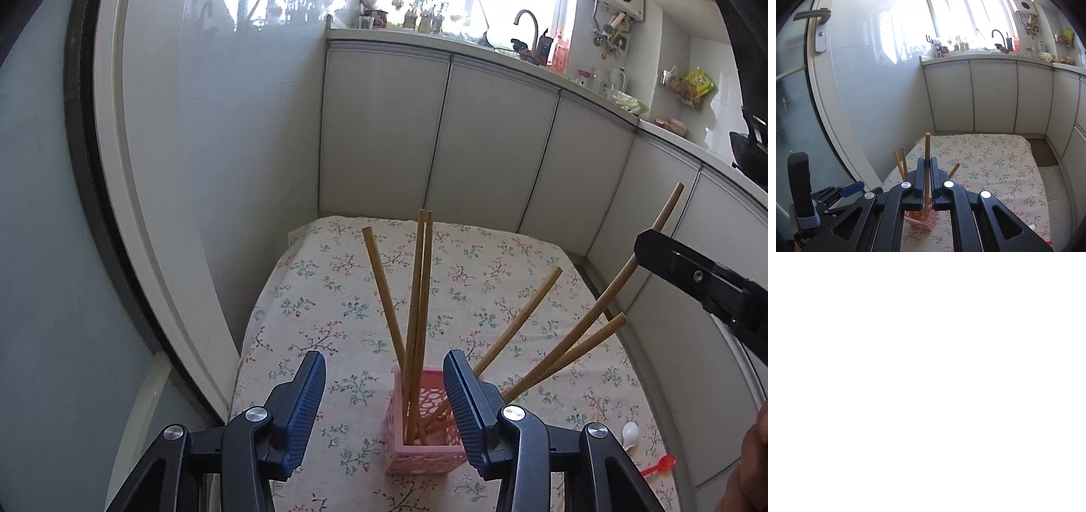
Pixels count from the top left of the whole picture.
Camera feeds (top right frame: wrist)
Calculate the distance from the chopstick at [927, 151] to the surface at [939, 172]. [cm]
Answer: About 2.9 centimetres
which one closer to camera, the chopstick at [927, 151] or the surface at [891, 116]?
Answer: The chopstick at [927, 151]
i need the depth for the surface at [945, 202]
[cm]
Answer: About 6.6 centimetres
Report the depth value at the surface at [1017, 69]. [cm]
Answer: About 63.8 centimetres
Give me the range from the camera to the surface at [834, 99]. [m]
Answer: About 0.237 metres
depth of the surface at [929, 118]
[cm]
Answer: About 110.7 centimetres
